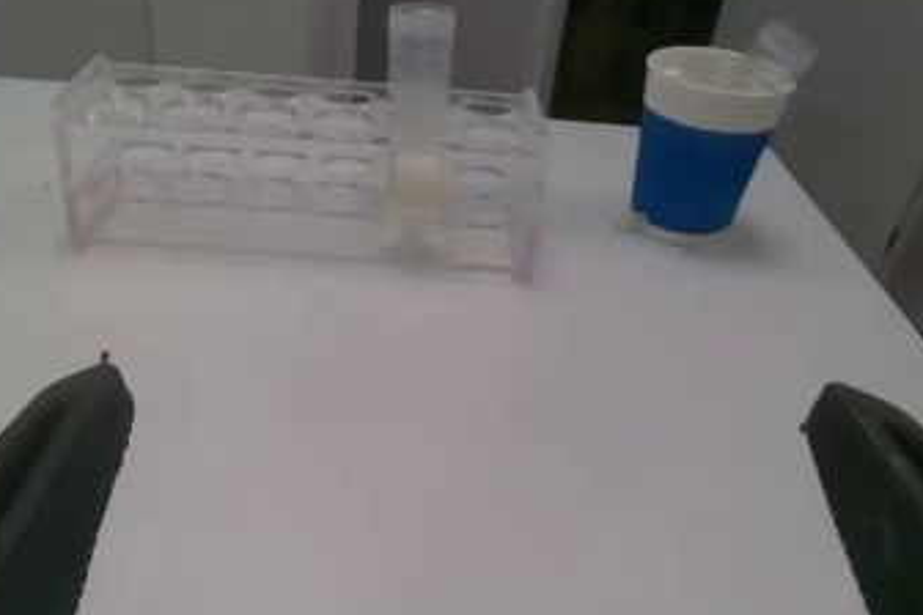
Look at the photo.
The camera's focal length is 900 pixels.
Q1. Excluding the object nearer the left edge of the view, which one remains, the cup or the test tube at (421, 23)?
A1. the cup

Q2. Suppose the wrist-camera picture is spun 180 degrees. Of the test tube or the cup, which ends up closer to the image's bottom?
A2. the test tube

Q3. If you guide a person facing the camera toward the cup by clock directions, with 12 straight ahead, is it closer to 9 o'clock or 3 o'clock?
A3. 9 o'clock

